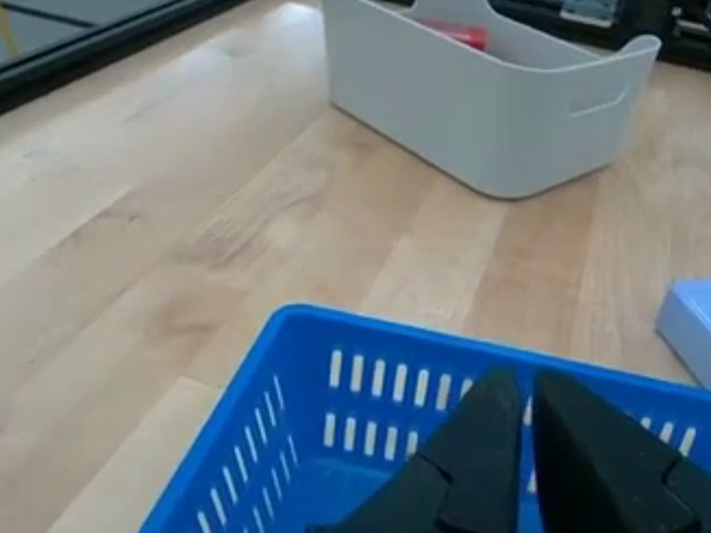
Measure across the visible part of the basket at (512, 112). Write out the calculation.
Real size ≈ 20.8 cm
Edge pixels: (325, 24), (624, 136)
Apparent size = √((624 − 325)² + (136 − 24)²) = 319 px
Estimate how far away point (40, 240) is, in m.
0.329
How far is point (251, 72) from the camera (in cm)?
52.7
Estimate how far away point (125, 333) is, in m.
0.288
